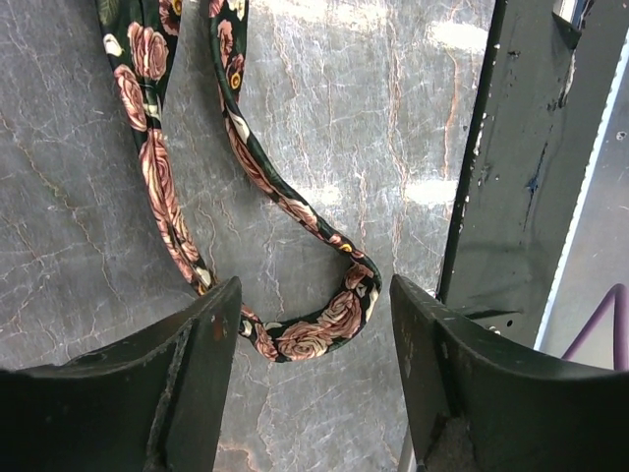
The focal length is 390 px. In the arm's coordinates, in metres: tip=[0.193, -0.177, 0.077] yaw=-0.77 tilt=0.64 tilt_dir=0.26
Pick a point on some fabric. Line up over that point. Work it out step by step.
Fabric: pixel (139, 29)
Where the gripper would land: (270, 230)
Gap right in the picture ≈ -0.052 m
Gap up in the picture ≈ 0.093 m
Picture right, in the arm's axes = (cos(yaw), sin(yaw)) = (cos(-0.77), sin(-0.77)) = (0.718, -0.696)
Picture up, in the arm's axes = (-sin(yaw), cos(yaw)) = (0.696, 0.718)
Move = gap right × picture right + gap up × picture up = -0.052 × (0.718, -0.696) + 0.093 × (0.696, 0.718) = (0.027, 0.103) m
Goal = tip + move = (0.193, -0.177) + (0.027, 0.103) = (0.220, -0.074) m
Length of the move = √(0.027² + 0.103²) = 0.106 m
Lined up already (within 0.02 m)? 0.106 ≥ 0.02, so no
